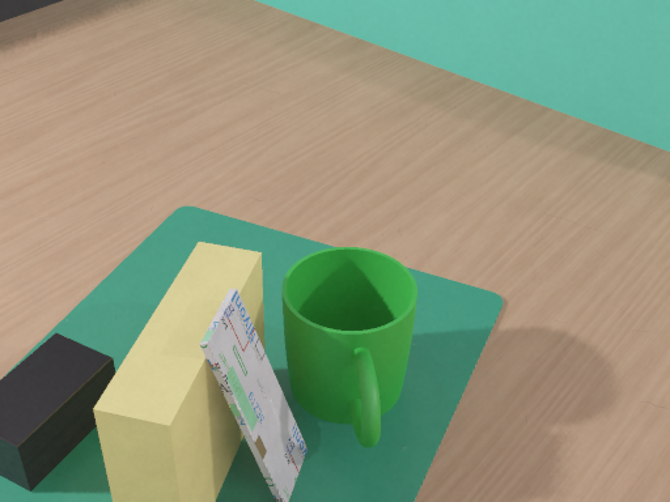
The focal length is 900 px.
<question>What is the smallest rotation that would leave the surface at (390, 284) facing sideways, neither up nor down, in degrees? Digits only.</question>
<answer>1</answer>
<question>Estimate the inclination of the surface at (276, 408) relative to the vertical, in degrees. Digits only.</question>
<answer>18</answer>
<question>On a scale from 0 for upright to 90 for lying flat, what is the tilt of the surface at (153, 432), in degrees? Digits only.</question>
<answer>0</answer>
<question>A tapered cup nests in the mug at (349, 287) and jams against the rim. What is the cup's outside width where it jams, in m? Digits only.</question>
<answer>0.07</answer>
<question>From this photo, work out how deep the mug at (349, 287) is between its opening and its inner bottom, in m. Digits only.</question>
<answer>0.07</answer>
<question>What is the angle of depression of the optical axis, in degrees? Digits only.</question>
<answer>38</answer>
